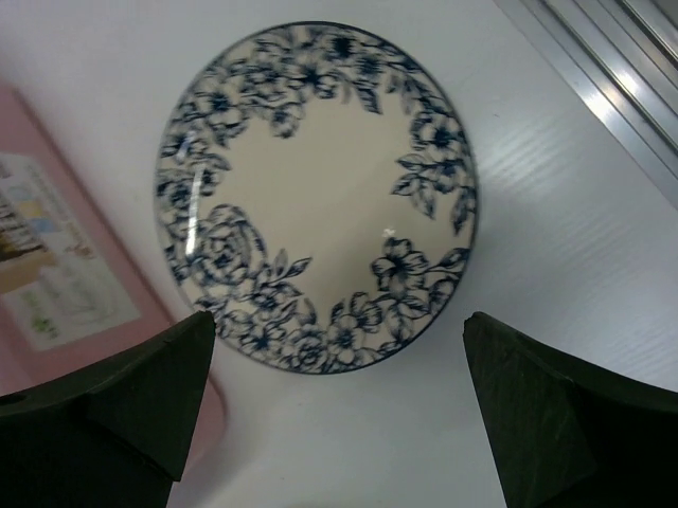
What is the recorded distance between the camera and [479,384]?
133 mm

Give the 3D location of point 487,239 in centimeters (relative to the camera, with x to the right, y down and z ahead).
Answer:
(8.2, -1.1, 24.3)

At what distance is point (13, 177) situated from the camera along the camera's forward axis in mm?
279

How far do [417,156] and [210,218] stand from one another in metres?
0.150

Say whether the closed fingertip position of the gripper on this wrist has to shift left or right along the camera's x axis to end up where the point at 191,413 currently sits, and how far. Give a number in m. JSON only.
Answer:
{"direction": "left", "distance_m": 0.044}

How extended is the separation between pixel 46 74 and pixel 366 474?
398 millimetres

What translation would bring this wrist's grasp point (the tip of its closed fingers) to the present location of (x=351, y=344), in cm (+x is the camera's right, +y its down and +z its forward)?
(0.6, 3.3, 11.7)

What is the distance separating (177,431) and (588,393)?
0.101 meters

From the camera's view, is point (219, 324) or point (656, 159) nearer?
point (656, 159)

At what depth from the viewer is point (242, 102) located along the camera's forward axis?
0.900 feet

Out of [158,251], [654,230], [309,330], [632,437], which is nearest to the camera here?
[632,437]

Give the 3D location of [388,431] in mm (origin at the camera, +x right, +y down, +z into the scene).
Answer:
(28, 116, 280)

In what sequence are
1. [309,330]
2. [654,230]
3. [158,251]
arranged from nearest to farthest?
[654,230] → [309,330] → [158,251]

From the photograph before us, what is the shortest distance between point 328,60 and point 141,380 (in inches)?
8.43

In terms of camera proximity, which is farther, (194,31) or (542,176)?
(194,31)

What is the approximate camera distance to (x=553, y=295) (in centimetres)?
23.6

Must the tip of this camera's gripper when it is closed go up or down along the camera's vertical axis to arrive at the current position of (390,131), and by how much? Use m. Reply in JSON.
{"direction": "up", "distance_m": 0.098}

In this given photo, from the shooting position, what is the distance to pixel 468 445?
10.36 inches

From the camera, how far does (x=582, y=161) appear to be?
0.223m

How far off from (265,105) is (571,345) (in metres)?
0.238

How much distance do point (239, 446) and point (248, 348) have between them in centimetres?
9.2

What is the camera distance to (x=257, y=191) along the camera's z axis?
28.2 cm

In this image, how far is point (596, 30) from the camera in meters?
0.218

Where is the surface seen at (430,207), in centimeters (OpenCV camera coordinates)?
(4.9, -3.0, 24.5)

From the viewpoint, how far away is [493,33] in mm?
228

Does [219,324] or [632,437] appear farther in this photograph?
[219,324]

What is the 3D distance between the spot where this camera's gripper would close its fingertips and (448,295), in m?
0.106
